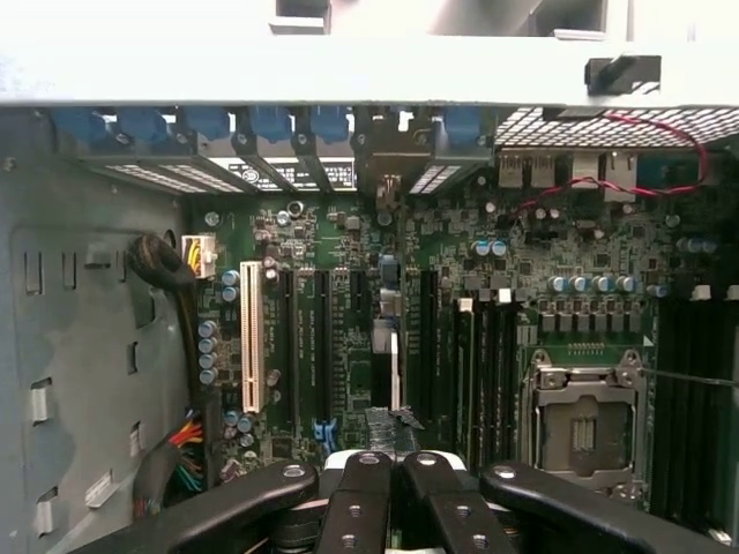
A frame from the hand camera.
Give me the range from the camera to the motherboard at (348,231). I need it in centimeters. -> 26.5
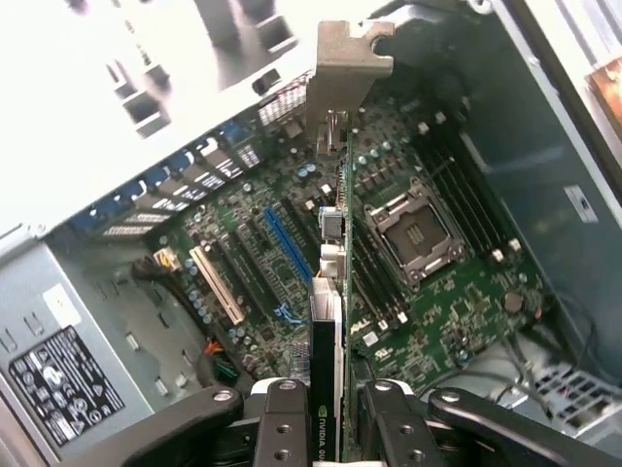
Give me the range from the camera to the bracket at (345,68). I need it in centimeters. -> 11.2
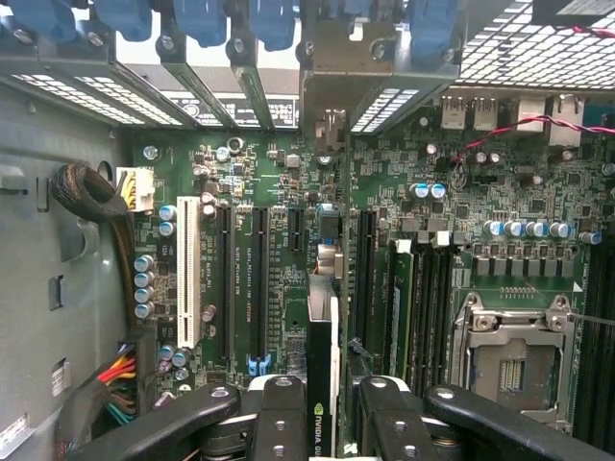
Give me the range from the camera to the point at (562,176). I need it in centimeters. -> 22.4
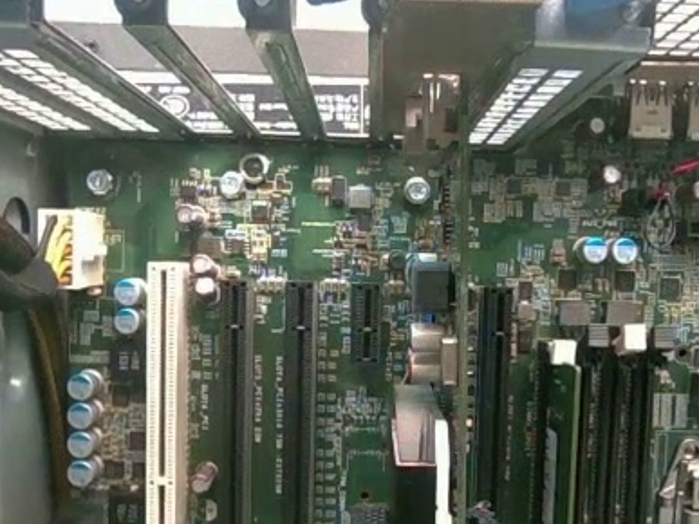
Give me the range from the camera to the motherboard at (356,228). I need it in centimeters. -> 22.8
